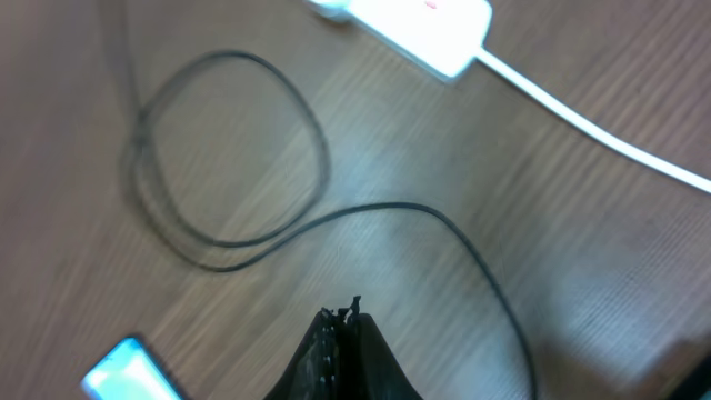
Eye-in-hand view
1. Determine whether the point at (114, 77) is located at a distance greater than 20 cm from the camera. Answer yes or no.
yes
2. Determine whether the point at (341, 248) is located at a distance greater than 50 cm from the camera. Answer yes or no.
no
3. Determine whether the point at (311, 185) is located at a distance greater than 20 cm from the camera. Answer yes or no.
yes
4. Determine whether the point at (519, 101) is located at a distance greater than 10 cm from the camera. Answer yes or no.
yes
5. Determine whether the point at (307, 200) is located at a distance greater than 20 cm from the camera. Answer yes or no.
yes
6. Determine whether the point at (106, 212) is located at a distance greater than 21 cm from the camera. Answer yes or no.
yes
